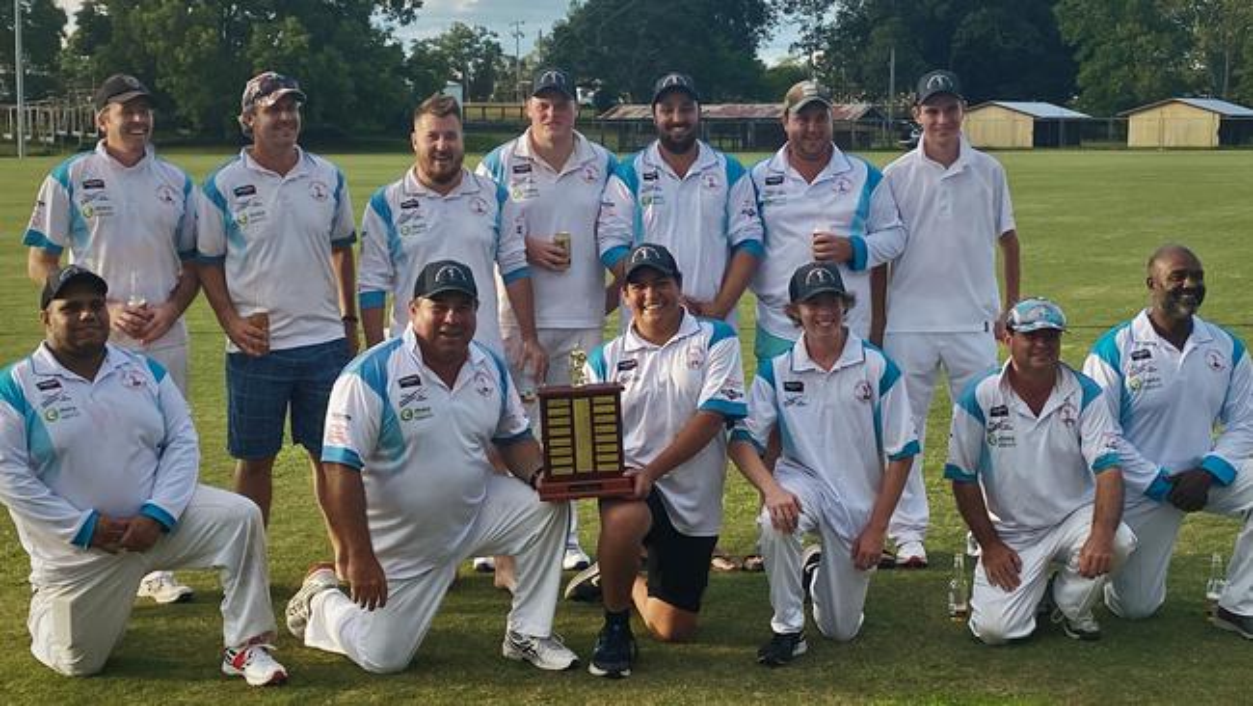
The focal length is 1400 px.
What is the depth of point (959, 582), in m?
5.949
